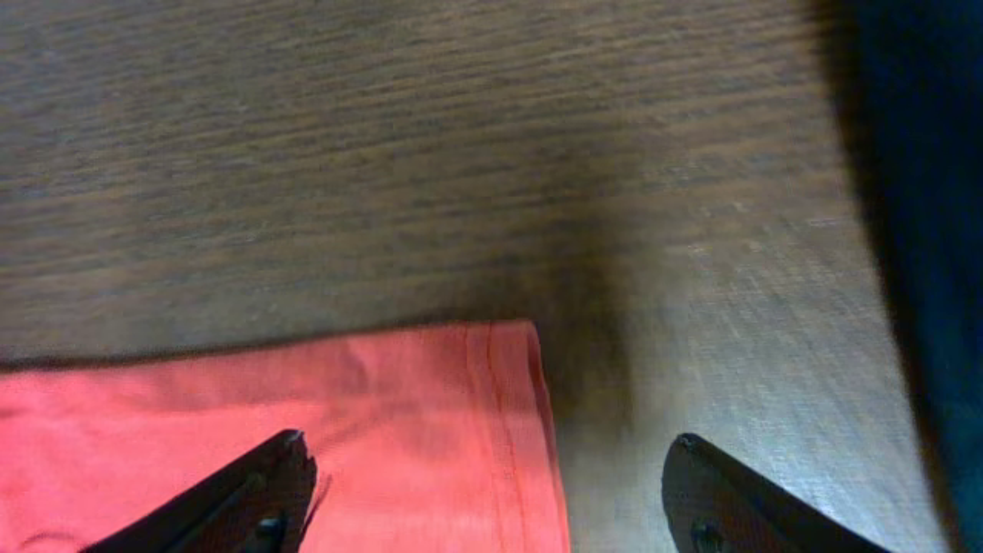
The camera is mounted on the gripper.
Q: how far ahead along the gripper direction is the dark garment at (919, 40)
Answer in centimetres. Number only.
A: 3.8
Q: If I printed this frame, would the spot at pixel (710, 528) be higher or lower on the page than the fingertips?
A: lower
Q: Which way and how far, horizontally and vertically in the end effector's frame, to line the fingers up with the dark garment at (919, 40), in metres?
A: right: 0.086; up: 0.073
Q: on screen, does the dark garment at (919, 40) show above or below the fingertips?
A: above
